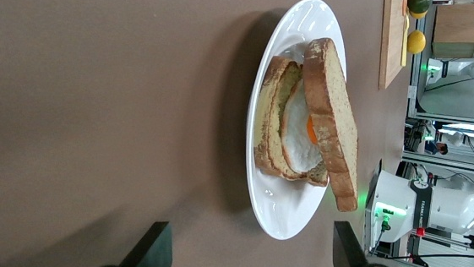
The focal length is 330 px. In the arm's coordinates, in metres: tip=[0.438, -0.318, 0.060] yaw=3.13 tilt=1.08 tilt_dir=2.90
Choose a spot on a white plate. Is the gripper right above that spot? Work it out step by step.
White plate: at (284, 204)
Where the gripper would land: (158, 200)
Offset right in the picture ≈ 0.129 m
Offset up in the picture ≈ -0.073 m
Picture right, in the arm's axes = (cos(yaw), sin(yaw)) = (cos(3.13), sin(3.13)) = (-1.000, 0.012)
Picture up, in the arm's axes = (-sin(yaw), cos(yaw)) = (-0.012, -1.000)
Move = offset right × picture right + offset up × picture up = 0.129 × (-1.000, 0.012) + (-0.073) × (-0.012, -1.000) = (-0.128, 0.075) m
Goal = tip + move = (0.438, -0.318) + (-0.128, 0.075) = (0.310, -0.243) m
Distance to move = √((-0.128)² + 0.075²) = 0.148 m
Lined up (within 0.02 m)? 0.148 ≥ 0.02, so no
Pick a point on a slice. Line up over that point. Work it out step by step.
Slice: at (335, 127)
Where the gripper would land: (158, 200)
Offset right in the picture ≈ 0.122 m
Offset up in the picture ≈ 0.017 m
Picture right, in the arm's axes = (cos(yaw), sin(yaw)) = (cos(3.13), sin(3.13)) = (-1.000, 0.012)
Picture up, in the arm's axes = (-sin(yaw), cos(yaw)) = (-0.012, -1.000)
Move = offset right × picture right + offset up × picture up = 0.122 × (-1.000, 0.012) + 0.017 × (-0.012, -1.000) = (-0.122, -0.016) m
Goal = tip + move = (0.438, -0.318) + (-0.122, -0.016) = (0.316, -0.334) m
Distance to move = √((-0.122)² + (-0.016)²) = 0.123 m
Lined up before the move (within 0.02 m)? 0.123 ≥ 0.02, so no
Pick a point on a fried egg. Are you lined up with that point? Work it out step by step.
Fried egg: at (299, 143)
Where the gripper would land: (158, 200)
Offset right in the picture ≈ 0.135 m
Offset up in the picture ≈ -0.008 m, ignoring height (the point only appears above the landing spot because of the viewpoint)
Picture right, in the arm's axes = (cos(yaw), sin(yaw)) = (cos(3.13), sin(3.13)) = (-1.000, 0.012)
Picture up, in the arm's axes = (-sin(yaw), cos(yaw)) = (-0.012, -1.000)
Move = offset right × picture right + offset up × picture up = 0.135 × (-1.000, 0.012) + (-0.008) × (-0.012, -1.000) = (-0.135, 0.010) m
Goal = tip + move = (0.438, -0.318) + (-0.135, 0.010) = (0.303, -0.308) m
Distance to move = √((-0.135)² + 0.010²) = 0.135 m
Lined up (within 0.02 m)? 0.135 ≥ 0.02, so no
